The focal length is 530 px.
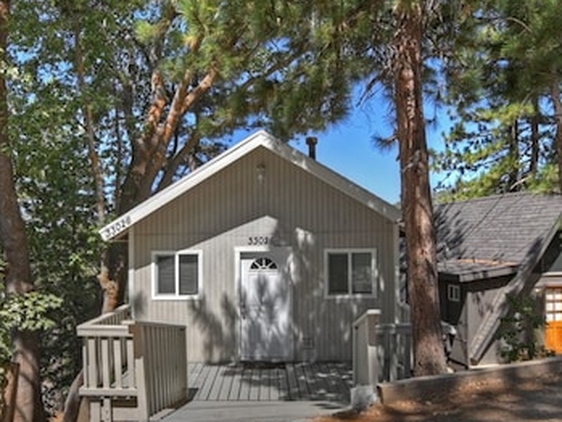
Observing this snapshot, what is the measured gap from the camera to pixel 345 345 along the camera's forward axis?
9.57 meters

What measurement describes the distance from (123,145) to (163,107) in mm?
2170

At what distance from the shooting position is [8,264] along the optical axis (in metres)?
7.56

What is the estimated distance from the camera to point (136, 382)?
6025mm

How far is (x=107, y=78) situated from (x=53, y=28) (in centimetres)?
239

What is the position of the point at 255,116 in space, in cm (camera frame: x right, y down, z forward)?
(-45, -155, 900)

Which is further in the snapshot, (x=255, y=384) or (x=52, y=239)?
(x=52, y=239)

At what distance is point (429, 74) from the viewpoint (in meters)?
7.84

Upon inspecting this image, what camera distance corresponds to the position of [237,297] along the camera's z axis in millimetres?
9678

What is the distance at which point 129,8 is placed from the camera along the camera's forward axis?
9675 mm

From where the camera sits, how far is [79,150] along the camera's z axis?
11.8 meters

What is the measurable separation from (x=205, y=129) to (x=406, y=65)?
4.12 meters

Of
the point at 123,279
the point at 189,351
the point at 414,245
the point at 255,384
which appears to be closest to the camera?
the point at 414,245

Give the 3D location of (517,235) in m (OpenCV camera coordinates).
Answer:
(5.76, 0.64, 13.37)

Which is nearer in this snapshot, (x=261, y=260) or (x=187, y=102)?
(x=261, y=260)

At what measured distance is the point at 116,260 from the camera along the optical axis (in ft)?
36.4

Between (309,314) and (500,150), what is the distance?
12.7m

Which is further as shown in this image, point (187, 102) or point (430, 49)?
point (187, 102)

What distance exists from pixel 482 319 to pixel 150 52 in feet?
33.1

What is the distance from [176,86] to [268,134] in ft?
12.2

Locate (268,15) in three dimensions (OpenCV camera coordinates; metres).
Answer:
(-0.16, -2.15, 6.05)

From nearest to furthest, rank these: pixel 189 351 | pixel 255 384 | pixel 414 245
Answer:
pixel 414 245 → pixel 255 384 → pixel 189 351

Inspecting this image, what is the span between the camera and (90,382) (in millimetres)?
6139
